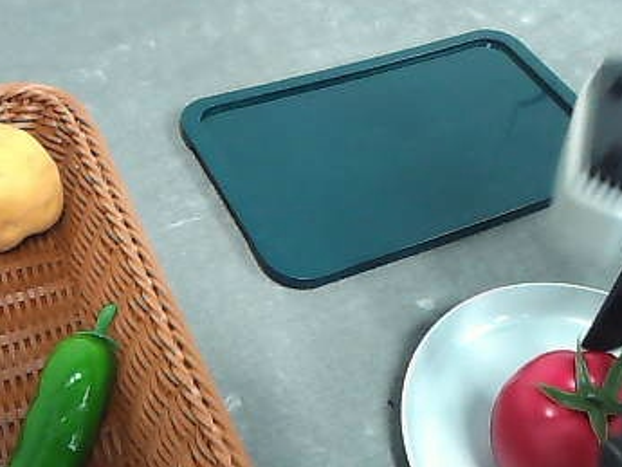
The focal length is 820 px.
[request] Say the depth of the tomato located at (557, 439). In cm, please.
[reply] 34.4 centimeters
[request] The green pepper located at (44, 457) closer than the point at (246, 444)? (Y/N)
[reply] Y
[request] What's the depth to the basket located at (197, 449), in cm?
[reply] 32.5 centimeters
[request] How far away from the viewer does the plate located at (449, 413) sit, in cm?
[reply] 40.7 centimeters
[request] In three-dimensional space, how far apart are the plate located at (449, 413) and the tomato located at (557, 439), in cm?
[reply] 7.2 centimeters
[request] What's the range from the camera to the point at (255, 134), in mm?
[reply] 534 millimeters
